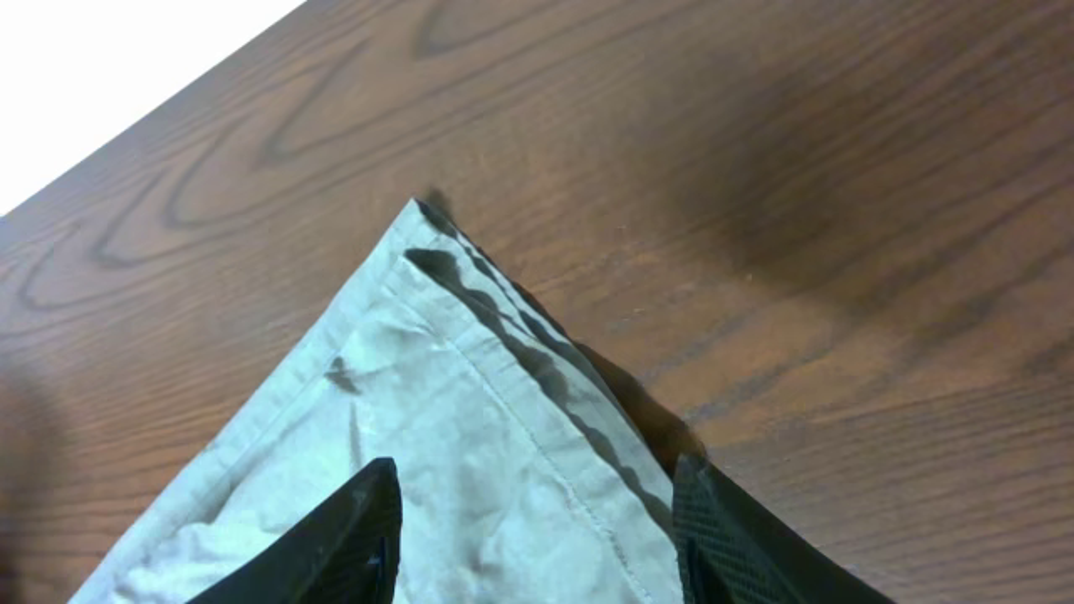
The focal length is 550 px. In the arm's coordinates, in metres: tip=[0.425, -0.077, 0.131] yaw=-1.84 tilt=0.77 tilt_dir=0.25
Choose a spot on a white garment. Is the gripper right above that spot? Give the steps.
White garment: at (430, 378)
Going straight down, the gripper lands at: (683, 458)
Offset right in the image: about -0.123 m
Offset up in the image: about 0.035 m
Image right, in the arm's axes = (cos(yaw), sin(yaw)) = (cos(-1.84), sin(-1.84)) = (-0.266, -0.964)
Image up, in the arm's axes = (-sin(yaw), cos(yaw)) = (0.964, -0.266)
Move = offset right * image right + offset up * image up = -0.123 * (-0.266, -0.964) + 0.035 * (0.964, -0.266) = (0.066, 0.109) m
New position = tip + move = (0.425, -0.077) + (0.066, 0.109) = (0.491, 0.032) m
Distance to move = sqrt(0.066^2 + 0.109^2) = 0.127 m
Lined up (within 0.02 m)? 0.127 >= 0.02, so no
